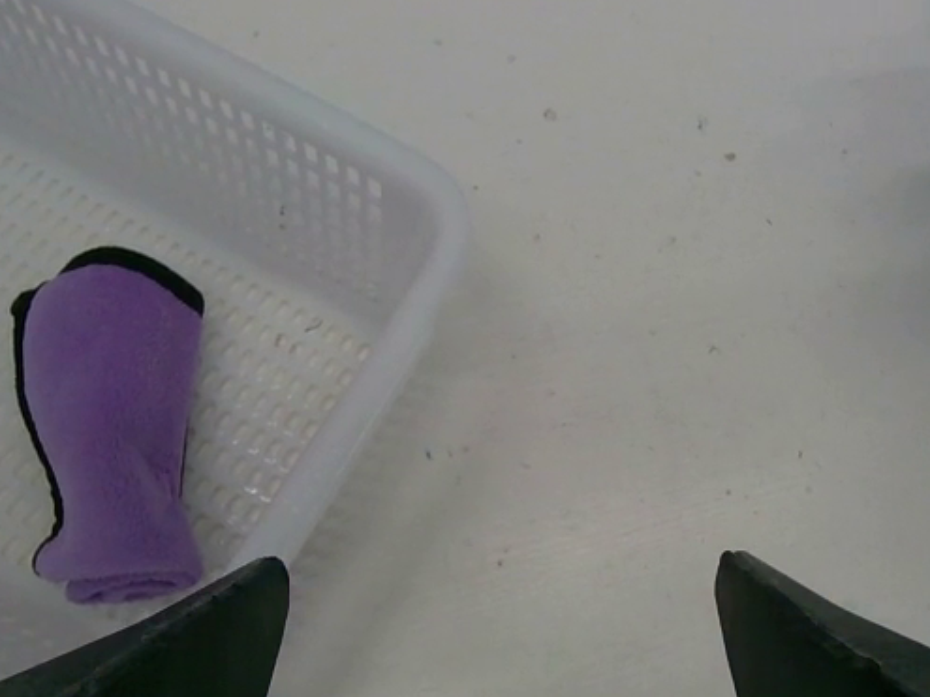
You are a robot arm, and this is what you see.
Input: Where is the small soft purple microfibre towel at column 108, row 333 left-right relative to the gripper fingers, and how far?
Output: 17.0cm left
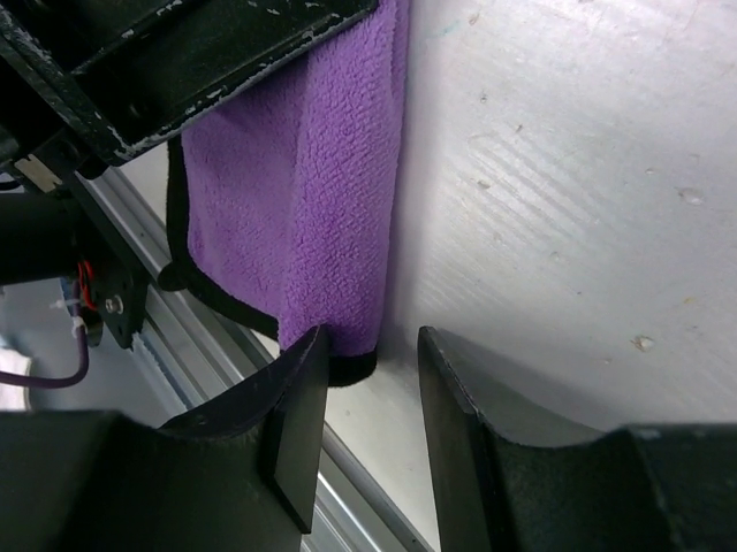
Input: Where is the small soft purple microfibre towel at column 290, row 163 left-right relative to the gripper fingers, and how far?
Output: 2.9cm left
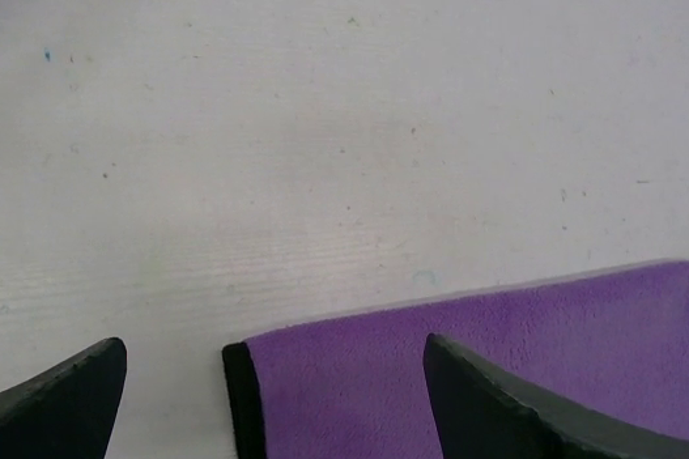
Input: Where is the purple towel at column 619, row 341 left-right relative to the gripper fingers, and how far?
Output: 19.3cm right
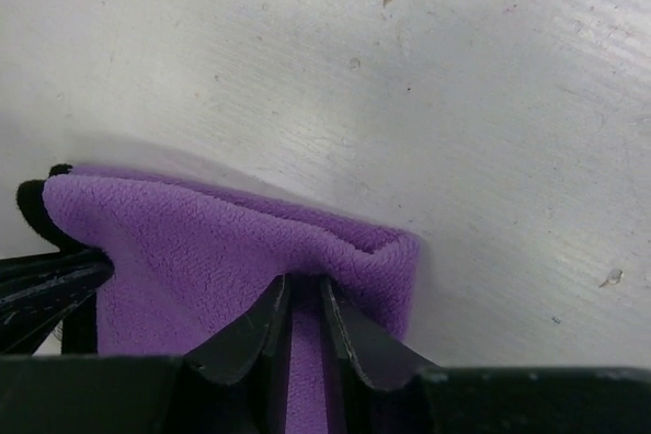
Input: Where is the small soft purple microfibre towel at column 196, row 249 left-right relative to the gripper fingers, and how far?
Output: 4.1cm left
